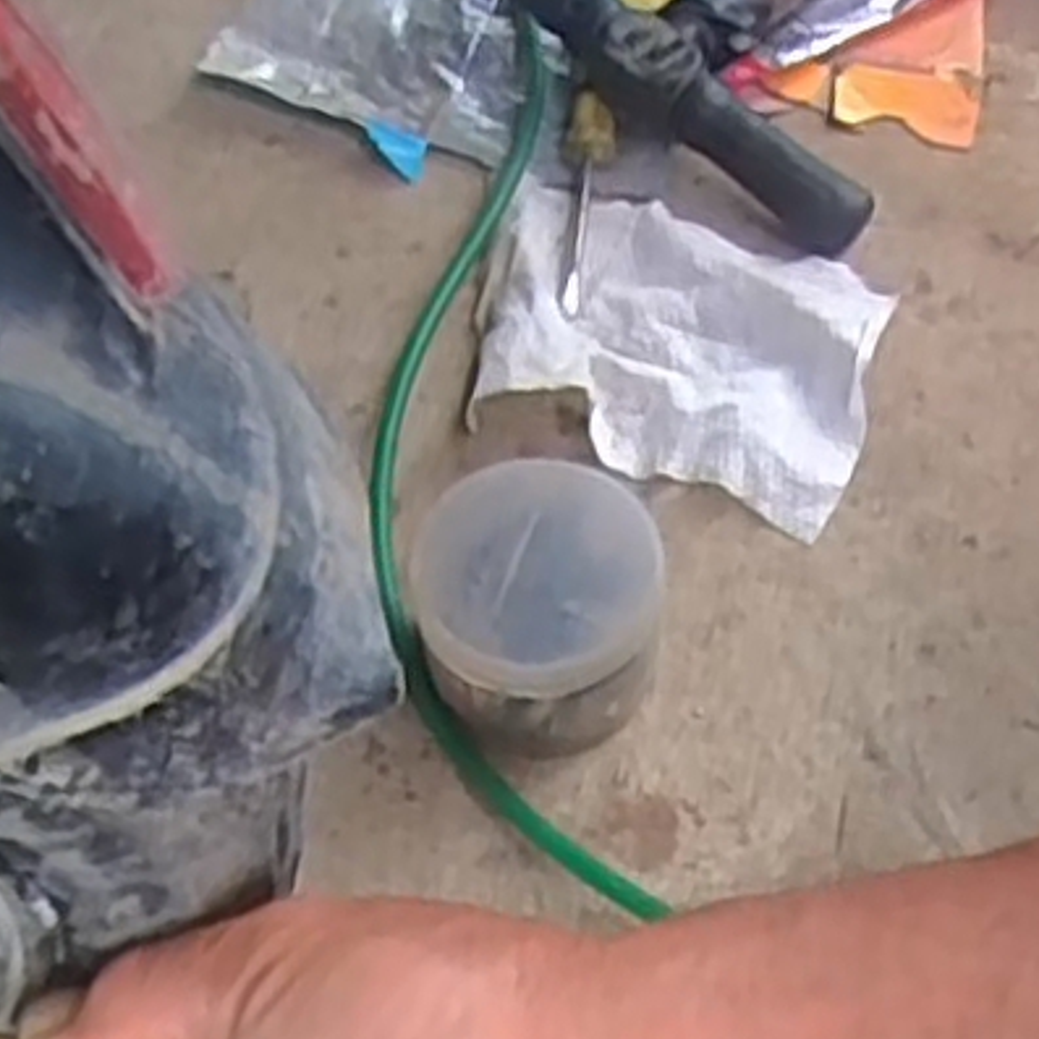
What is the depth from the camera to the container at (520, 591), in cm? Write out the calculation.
Opposite edges: (536, 457), (536, 760)
Real size across the view ≈ 10.6 cm
Size in pixels = 760 - 457 = 303 px
Focal length ≈ 1570 px
Distance = focal length * real size / size in pixels = 1570 * 10.6 / 303 = 54.9 cm
